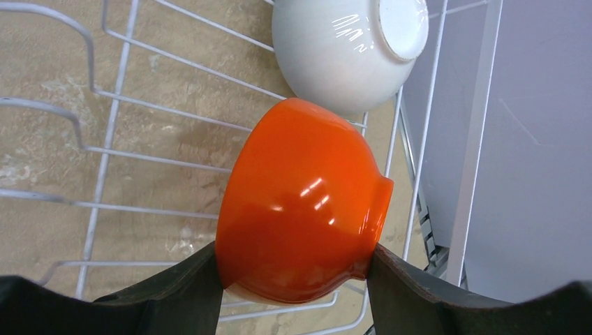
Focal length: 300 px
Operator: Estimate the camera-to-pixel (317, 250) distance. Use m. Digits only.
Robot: 0.116
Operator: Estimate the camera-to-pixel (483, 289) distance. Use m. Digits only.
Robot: 0.430
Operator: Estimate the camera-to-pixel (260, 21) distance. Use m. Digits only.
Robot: 0.233
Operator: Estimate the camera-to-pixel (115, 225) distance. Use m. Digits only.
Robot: 0.186
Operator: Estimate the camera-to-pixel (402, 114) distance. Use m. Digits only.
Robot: 0.371
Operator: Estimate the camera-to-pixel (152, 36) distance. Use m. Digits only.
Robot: 0.190
